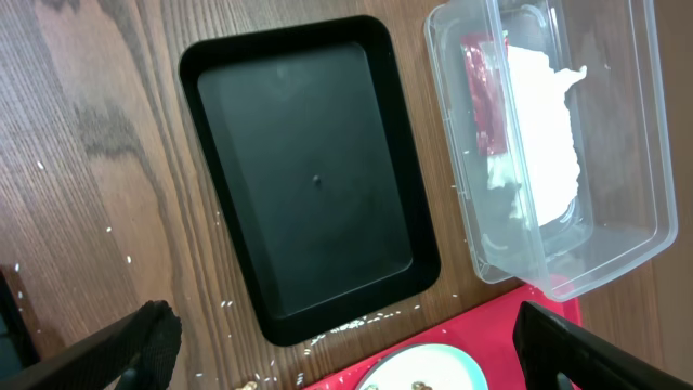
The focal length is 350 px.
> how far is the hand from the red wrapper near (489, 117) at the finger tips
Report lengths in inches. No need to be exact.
14 in, roughly.
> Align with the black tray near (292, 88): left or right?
For the black tray near (292, 88), it's left.
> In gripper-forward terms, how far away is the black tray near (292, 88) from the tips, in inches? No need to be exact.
Approx. 11 in.
